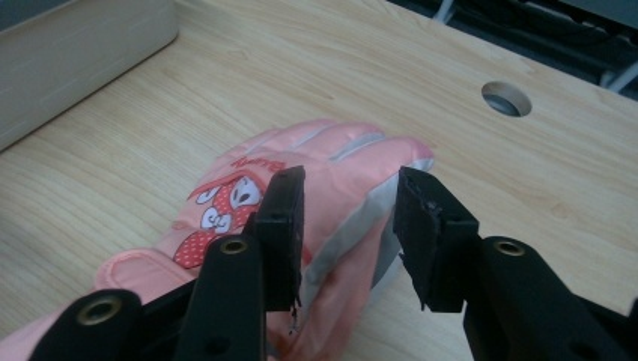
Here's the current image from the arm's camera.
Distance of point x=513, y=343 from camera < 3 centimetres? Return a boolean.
false
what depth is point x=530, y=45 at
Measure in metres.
Roughly 1.456 metres.
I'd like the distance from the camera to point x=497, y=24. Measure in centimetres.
Approximately 151.7 centimetres.
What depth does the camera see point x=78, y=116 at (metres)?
0.249 metres, roughly.
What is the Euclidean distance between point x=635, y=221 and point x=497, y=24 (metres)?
About 1.586 metres apart.
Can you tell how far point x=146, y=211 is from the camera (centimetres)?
That's 21.4 centimetres.
